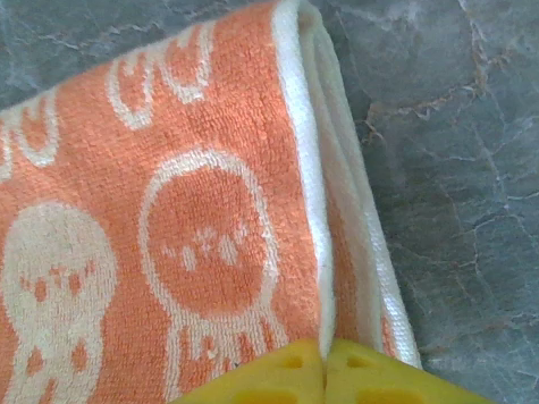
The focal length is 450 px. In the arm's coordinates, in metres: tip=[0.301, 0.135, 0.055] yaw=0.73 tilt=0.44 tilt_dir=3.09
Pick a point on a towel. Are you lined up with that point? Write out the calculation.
Towel: at (169, 222)
Spot straight below the gripper: (371, 292)
Gap right in the image: about -0.051 m
Gap up in the image: about 0.023 m
Image right, in the arm's axes = (cos(yaw), sin(yaw)) = (cos(0.73), sin(0.73)) = (0.745, 0.667)
Image up, in the arm's axes = (-sin(yaw), cos(yaw)) = (-0.667, 0.745)
Move = gap right * image right + gap up * image up = -0.051 * (0.745, 0.667) + 0.023 * (-0.667, 0.745) = (-0.053, -0.017) m
Goal = tip + move = (0.301, 0.135) + (-0.053, -0.017) = (0.248, 0.118) m
Length of the move = sqrt((-0.053)^2 + (-0.017)^2) = 0.056 m
Lined up (within 0.02 m)? 0.056 >= 0.02, so no
